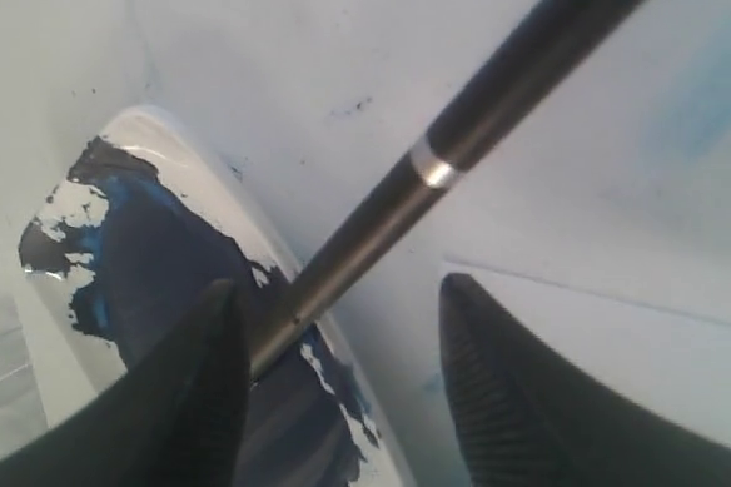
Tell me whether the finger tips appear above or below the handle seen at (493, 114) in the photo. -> below
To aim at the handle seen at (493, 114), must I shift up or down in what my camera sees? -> up
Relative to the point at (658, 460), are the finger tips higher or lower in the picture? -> higher
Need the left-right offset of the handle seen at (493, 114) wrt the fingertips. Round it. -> right by 2cm
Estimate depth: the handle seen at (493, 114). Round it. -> 9cm
